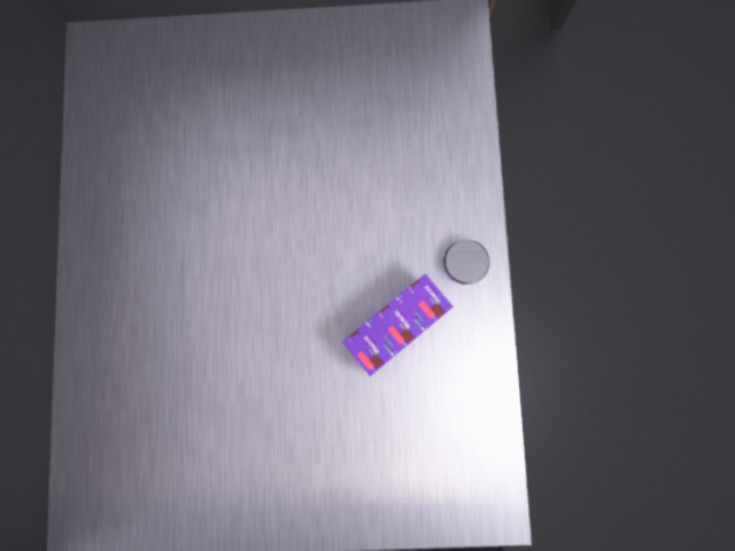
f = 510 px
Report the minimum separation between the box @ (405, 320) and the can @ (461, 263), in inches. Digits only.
1.5
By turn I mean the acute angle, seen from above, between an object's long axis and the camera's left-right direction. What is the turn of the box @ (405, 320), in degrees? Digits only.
39
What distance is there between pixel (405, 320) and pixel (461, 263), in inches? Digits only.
6.4
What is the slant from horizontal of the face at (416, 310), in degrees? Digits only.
0
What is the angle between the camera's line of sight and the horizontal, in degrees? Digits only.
82
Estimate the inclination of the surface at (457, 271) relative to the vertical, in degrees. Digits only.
89
